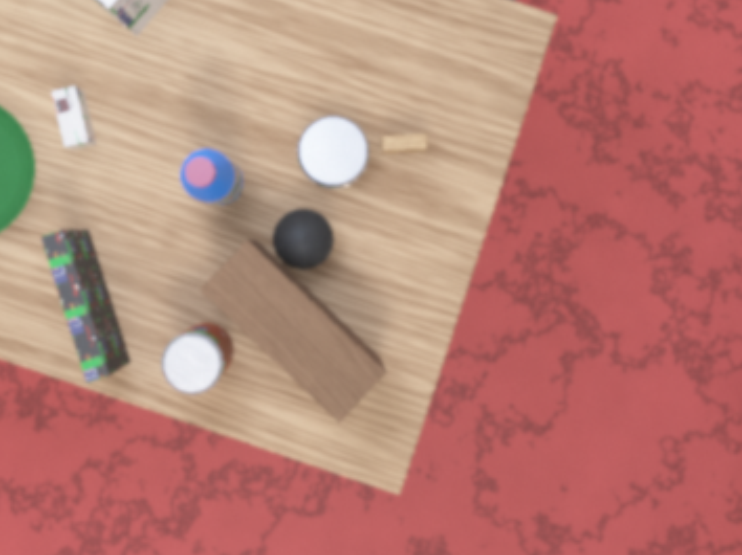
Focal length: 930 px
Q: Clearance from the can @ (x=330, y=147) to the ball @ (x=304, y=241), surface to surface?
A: Around 31 millimeters
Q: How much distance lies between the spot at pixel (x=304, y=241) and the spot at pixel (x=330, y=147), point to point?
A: Around 119 millimeters
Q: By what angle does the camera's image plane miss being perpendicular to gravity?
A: Around 4 deg
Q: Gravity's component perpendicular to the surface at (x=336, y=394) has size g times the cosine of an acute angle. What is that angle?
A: Around 0 deg
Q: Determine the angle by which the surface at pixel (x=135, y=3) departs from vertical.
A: Around 0 deg
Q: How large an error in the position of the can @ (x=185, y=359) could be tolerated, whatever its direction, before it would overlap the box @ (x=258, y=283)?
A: Around 29 millimeters
